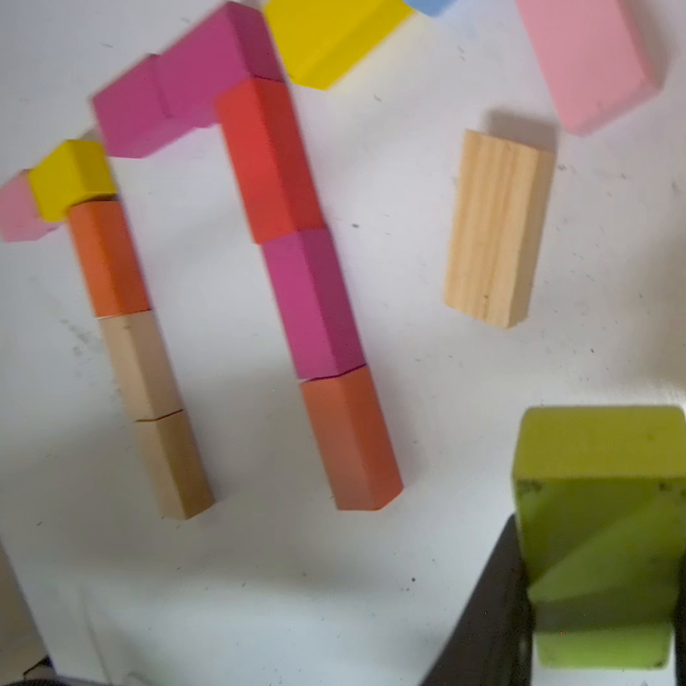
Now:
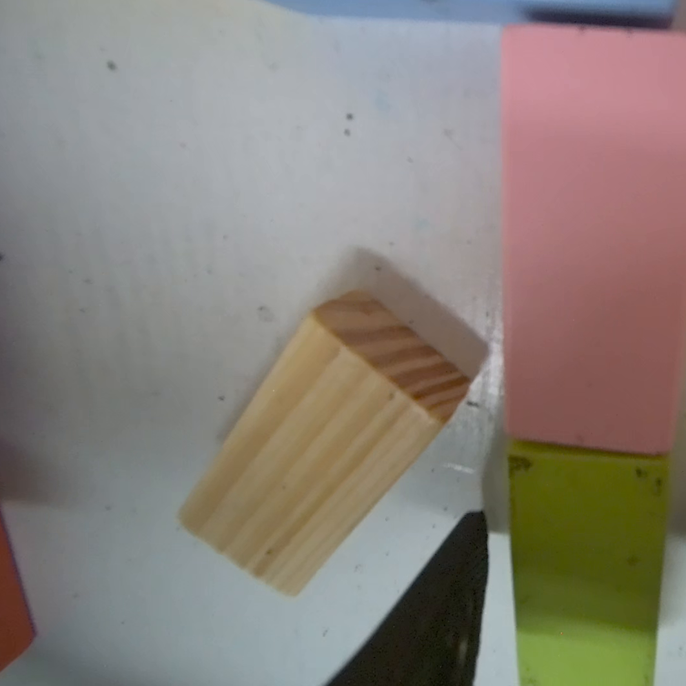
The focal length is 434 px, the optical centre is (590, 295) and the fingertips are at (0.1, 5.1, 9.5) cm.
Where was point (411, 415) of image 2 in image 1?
[521, 152]
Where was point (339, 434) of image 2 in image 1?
[494, 189]
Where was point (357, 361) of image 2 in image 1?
[489, 138]
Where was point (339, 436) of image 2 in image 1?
[495, 190]
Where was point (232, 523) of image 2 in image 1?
[465, 287]
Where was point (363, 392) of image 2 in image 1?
[496, 154]
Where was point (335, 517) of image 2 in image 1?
[508, 250]
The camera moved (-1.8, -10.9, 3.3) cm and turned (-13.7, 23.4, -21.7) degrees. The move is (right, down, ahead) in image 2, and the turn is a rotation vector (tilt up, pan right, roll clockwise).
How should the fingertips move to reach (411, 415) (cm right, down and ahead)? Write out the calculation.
Match in image 1: (521, 152)
Lens distortion: small
Corrected for the turn = (521, 152) rotated by (13.7, -23.4, 21.7) degrees = (398, -67)
Shift in y = -67 - 415 = -482 px
Pixels from centre = -67 - 295 = -362 px
Depth = (focal length · move down - pixels from centre · move ahead) / shift = (434 · (-10.9) - (-362) · 3.3) / (-482) = (-4730.6 - (-1194.6)) / (-482) = -3536 / (-482) = 7.3 cm
Right of the camera = (x - centre x) · depth / focal length = (411 - 590) · 7.3 / 434 = -3.0 cm
Down from the camera = (y - centre y) · depth / focal length = (415 - 295) · 7.3 / 434 = 2.0 cm
From the fingertips = (right, down, depth) - fingertips = (-3.0, 2.0, 7.3) - (0.1, 5.1, 9.5) = (-3.1, -3.1, -2.2) cm
Between the fingers? no
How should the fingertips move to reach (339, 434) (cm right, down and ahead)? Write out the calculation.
Match in image 1: (494, 189)
Lens distortion: small
Corrected for the turn = (494, 189) rotated by (13.7, -23.4, 21.7) degrees = (345, -41)
Shift in y = -41 - 434 = -475 px
Pixels from centre = -41 - 295 = -336 px
Depth = (focal length · move down - pixels from centre · move ahead) / shift = (434 · (-10.9) - (-336) · 3.3) / (-475) = (-4730.6 - (-1108.8)) / (-475) = -3621.8 / (-475) = 7.6 cm
Right of the camera = (x - centre x) · depth / focal length = (339 - 590) · 7.6 / 434 = -4.4 cm
Down from the camera = (y - centre y) · depth / focal length = (434 - 295) · 7.6 / 434 = 2.4 cm
From the fingertips = (right, down, depth) - fingertips = (-4.4, 2.4, 7.6) - (0.1, 5.1, 9.5) = (-4.5, -2.7, -1.9) cm
Between the fingers? no
